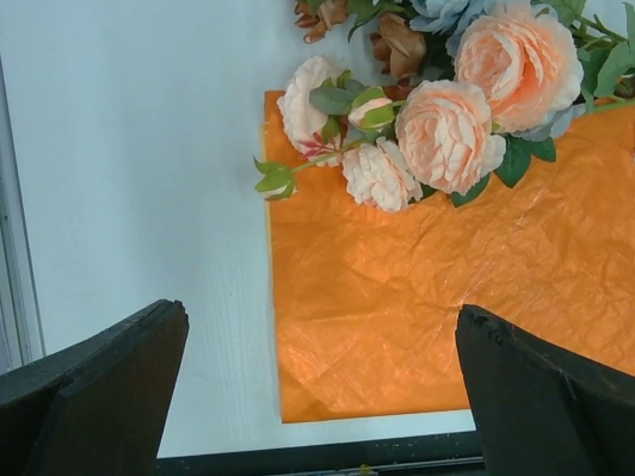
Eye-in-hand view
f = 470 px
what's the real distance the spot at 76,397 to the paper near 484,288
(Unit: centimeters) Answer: 36
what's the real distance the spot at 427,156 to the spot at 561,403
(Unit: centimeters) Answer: 24
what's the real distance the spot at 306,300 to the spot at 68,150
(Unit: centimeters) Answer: 23
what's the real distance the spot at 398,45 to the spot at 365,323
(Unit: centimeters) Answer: 22
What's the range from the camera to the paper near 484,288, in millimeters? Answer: 392
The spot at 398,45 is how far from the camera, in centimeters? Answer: 33
